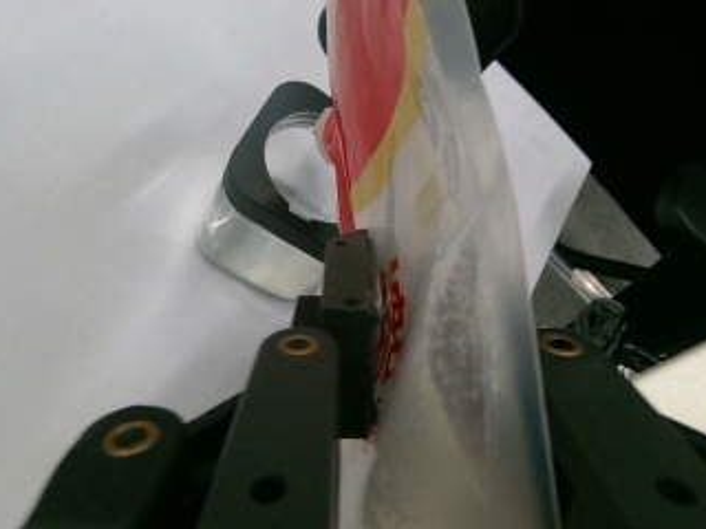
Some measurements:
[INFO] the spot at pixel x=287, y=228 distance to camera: 0.20 metres
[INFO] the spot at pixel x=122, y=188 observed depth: 0.25 metres
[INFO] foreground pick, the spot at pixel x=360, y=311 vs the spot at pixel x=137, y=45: the spot at pixel x=360, y=311
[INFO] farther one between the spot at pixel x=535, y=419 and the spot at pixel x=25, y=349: the spot at pixel x=25, y=349
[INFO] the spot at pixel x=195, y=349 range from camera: 0.24 metres
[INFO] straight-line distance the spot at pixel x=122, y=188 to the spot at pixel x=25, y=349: 0.09 metres
